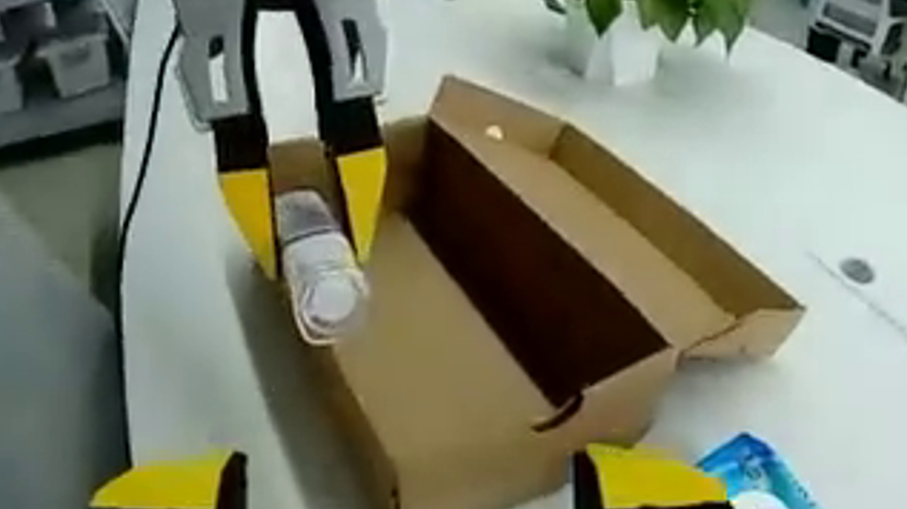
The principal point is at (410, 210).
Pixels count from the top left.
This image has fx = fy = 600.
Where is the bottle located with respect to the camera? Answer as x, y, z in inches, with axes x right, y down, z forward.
[-1.1, 1.3, 8.2]
